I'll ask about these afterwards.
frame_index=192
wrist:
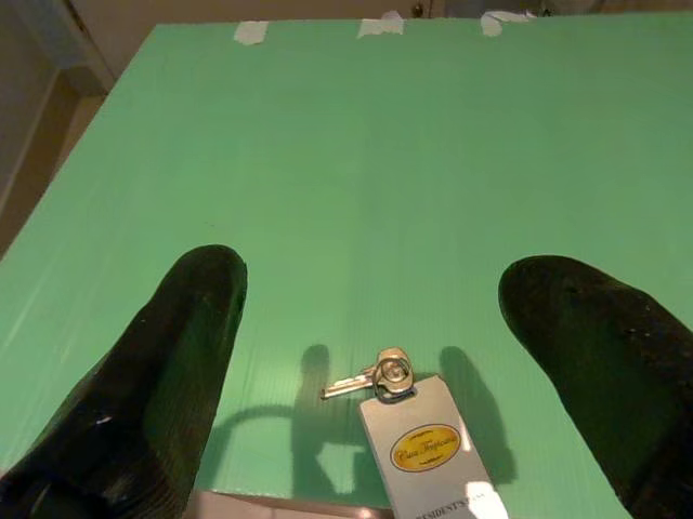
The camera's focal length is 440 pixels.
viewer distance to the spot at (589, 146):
32 centimetres
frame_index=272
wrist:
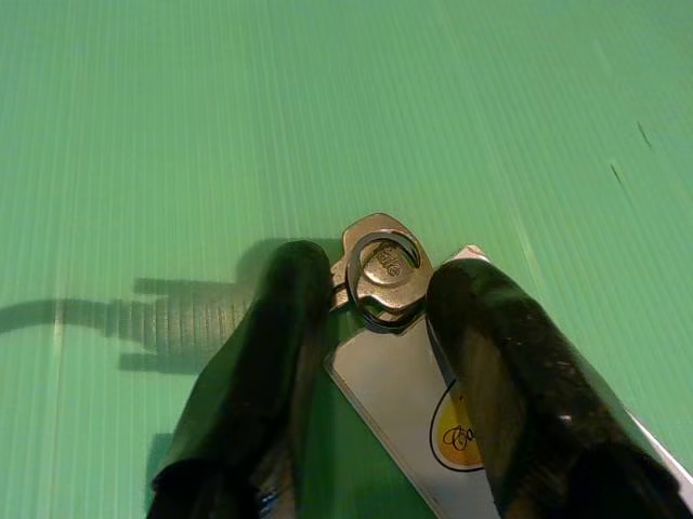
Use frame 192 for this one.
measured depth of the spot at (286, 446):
22 centimetres
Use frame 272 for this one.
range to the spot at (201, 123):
12 centimetres
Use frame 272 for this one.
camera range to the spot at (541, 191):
13 centimetres
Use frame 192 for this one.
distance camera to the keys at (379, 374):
23 centimetres
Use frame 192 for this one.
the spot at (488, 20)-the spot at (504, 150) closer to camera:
the spot at (504, 150)
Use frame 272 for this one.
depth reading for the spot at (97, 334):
10 centimetres
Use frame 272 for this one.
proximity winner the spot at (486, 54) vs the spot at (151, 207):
the spot at (151, 207)
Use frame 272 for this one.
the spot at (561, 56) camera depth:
14 centimetres
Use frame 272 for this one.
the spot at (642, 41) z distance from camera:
15 centimetres
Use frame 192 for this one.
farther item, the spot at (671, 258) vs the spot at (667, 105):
the spot at (667, 105)
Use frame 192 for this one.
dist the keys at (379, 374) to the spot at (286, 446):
6 centimetres
